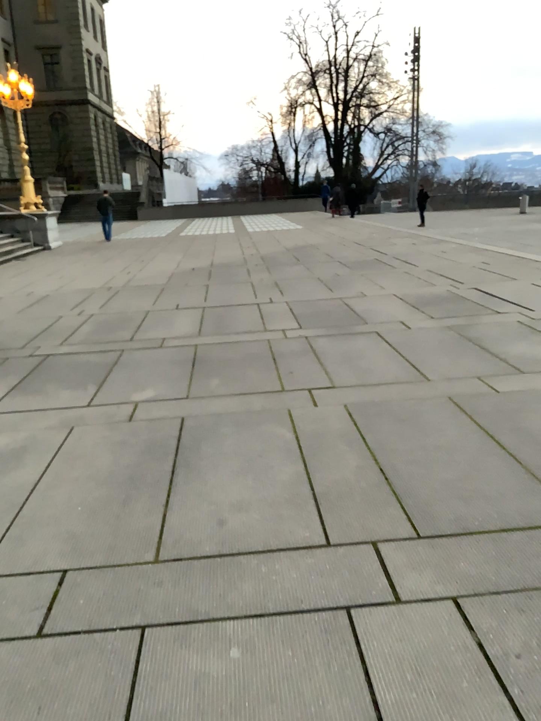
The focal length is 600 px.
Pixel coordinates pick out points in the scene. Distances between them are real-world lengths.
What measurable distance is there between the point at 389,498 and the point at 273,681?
49.3 inches

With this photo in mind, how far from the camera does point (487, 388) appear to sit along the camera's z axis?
4395 millimetres

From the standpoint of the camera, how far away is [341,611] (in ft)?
7.18

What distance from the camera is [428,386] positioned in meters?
4.54

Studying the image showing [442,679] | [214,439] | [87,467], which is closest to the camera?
[442,679]

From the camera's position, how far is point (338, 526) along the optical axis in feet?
9.01

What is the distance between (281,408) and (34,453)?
5.44 ft

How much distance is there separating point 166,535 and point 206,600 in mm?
517

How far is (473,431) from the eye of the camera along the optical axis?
3711 millimetres

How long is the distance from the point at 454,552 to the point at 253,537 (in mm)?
860

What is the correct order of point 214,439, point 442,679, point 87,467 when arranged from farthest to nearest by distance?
point 214,439 → point 87,467 → point 442,679

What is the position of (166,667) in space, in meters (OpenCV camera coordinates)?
(-0.34, 1.04, 1.98)

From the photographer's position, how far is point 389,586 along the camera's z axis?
7.59 feet

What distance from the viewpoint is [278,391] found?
182 inches

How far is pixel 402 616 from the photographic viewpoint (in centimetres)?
215

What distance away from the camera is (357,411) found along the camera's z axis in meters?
4.14

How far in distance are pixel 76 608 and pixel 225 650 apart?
0.64m

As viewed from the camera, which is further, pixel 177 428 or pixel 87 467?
pixel 177 428

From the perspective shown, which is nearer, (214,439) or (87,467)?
(87,467)

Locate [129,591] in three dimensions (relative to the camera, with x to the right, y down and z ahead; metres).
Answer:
(-0.55, 0.94, 2.37)

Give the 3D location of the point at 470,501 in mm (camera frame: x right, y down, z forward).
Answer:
(971, 718, 2902)

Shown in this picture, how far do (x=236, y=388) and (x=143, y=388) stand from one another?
761 millimetres

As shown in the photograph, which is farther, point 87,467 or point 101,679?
point 87,467
